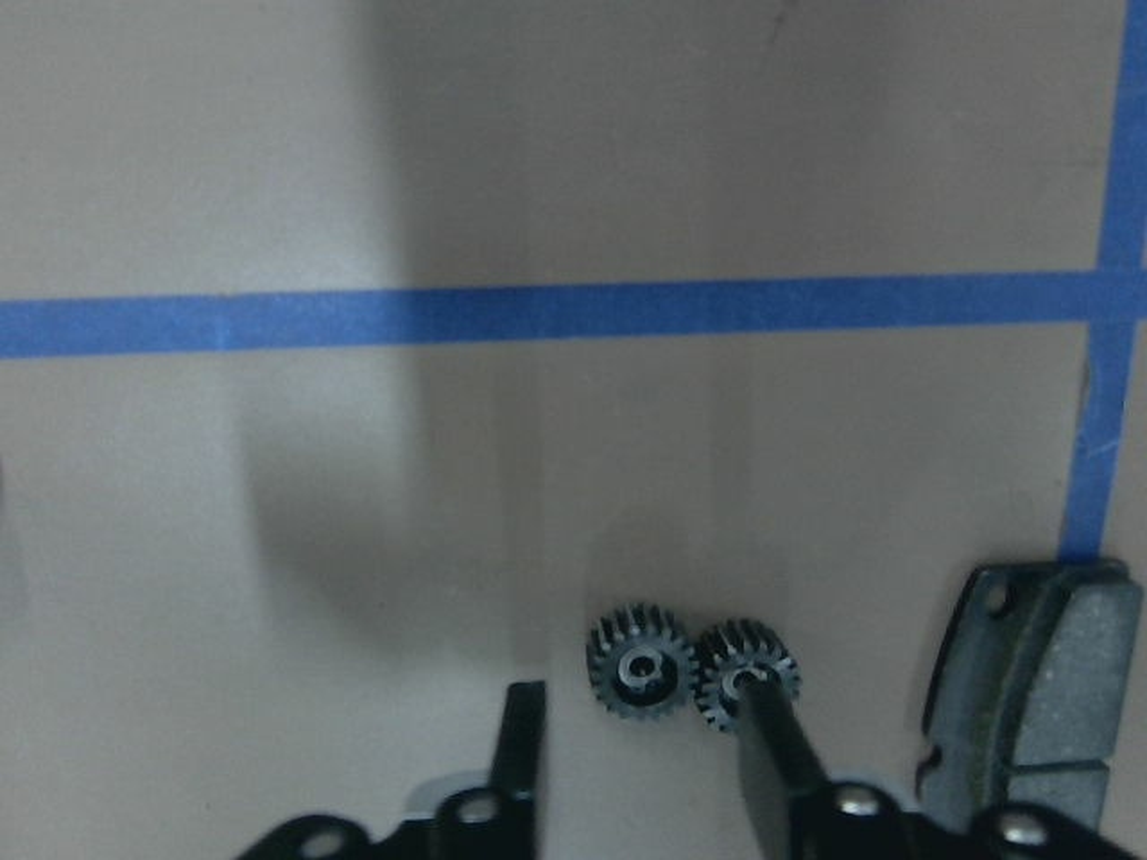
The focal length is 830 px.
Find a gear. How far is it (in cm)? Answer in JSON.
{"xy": [638, 653], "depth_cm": 18.2}
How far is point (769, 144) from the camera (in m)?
0.170
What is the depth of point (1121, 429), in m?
0.189
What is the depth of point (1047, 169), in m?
0.173
